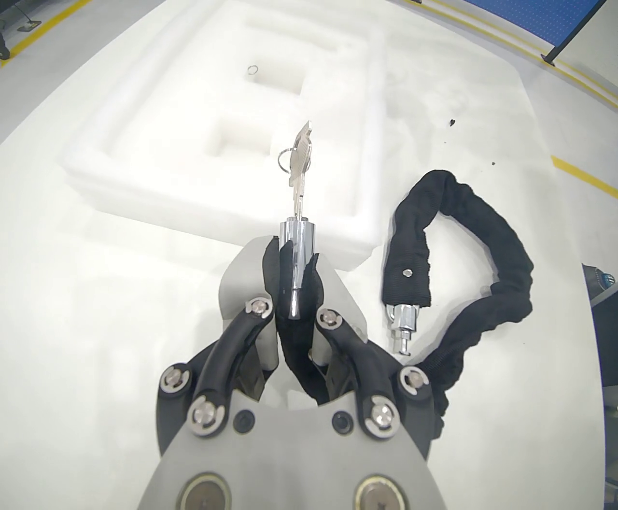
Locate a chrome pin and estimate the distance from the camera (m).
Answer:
(403, 327), 0.159 m

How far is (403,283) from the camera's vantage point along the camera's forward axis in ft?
0.557

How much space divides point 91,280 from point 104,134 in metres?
0.094

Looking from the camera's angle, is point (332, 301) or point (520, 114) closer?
point (332, 301)

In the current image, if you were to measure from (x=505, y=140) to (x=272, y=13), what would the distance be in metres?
0.342

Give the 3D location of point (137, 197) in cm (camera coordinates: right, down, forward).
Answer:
(-9.4, -3.7, 13.5)

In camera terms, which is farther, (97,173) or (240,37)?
(240,37)

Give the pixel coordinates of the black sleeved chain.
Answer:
[504,247]

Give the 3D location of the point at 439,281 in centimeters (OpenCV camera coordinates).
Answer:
(12.2, 1.9, 19.3)

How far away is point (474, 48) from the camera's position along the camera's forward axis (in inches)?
15.80

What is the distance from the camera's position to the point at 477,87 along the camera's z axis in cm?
34.1

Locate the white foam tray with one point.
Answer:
(145,145)

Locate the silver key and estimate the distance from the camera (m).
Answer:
(301, 155), 0.129 m

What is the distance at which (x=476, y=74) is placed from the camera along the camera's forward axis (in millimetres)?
357

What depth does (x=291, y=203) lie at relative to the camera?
5.76 inches

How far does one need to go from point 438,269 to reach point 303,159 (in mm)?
152

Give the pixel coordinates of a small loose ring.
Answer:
[253, 69]

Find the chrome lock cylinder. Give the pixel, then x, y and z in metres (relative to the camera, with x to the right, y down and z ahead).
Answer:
(297, 241), at (0.001, -0.009, 0.119)

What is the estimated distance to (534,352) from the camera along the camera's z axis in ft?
0.612

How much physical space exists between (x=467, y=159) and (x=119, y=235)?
0.359 meters

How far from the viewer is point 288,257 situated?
116 millimetres

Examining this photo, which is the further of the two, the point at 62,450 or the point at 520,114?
the point at 520,114

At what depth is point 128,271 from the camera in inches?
5.79
